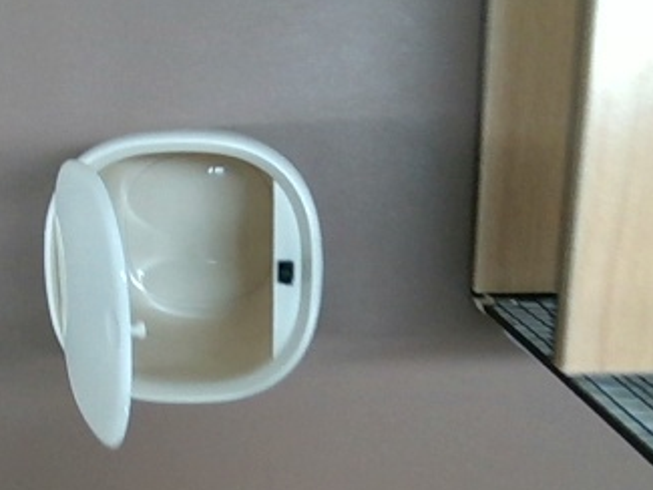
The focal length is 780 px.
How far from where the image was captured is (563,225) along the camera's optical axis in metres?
0.357

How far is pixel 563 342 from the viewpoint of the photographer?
1.176 ft

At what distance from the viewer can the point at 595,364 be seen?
359mm

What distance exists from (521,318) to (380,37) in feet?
0.615

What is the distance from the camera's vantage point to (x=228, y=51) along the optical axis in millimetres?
479

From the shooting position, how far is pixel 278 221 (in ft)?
1.204

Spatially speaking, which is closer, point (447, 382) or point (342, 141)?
point (342, 141)

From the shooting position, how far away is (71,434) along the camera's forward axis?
512mm

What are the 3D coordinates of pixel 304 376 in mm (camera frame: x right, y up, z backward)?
(-15, -89, -520)

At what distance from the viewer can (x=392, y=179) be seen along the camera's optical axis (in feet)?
1.648

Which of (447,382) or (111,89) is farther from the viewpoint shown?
(447,382)

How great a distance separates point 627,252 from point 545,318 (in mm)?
116

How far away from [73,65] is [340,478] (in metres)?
0.327

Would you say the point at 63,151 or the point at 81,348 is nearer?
the point at 81,348

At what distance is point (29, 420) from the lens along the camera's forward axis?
0.507 m

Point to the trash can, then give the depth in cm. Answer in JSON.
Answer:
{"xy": [191, 274], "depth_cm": 49.5}

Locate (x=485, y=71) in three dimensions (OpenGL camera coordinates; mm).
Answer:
(92, 102, -482)

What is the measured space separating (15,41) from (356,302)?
27.0cm
